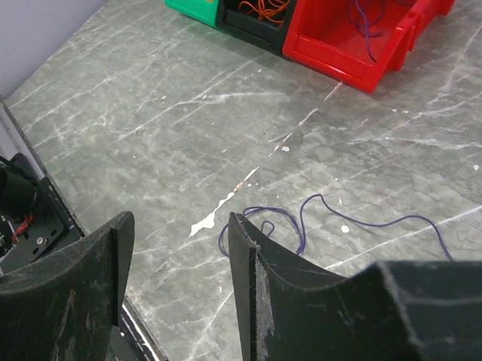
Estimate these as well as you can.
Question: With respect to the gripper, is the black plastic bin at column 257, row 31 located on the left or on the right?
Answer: Confirmed: right.

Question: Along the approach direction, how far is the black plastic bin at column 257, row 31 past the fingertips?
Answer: The black plastic bin at column 257, row 31 is 338 millimeters ahead.

